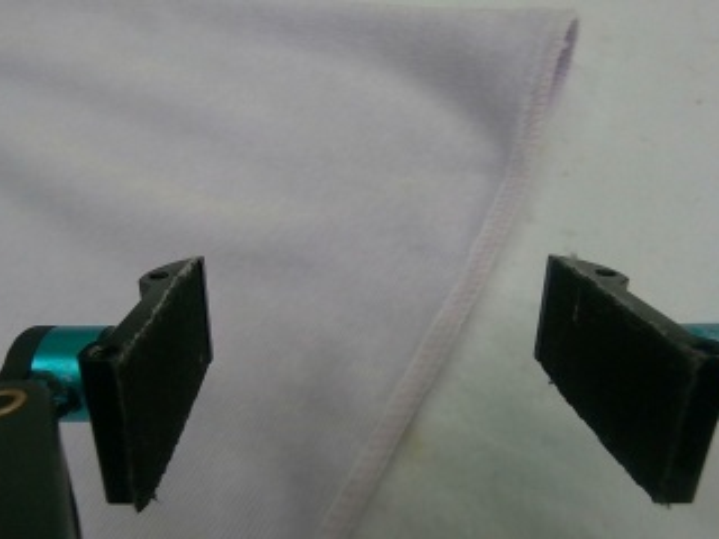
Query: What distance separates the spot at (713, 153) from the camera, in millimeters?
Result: Roughly 156 mm.
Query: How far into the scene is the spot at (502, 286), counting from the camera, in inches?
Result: Estimated at 5.4 in.
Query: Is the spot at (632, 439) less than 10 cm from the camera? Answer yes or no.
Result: yes
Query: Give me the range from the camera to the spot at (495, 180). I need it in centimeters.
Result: 15.9 cm.
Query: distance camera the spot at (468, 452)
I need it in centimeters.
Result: Roughly 11.4 cm.
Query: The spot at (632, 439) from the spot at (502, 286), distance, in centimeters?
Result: I get 6.8 cm.
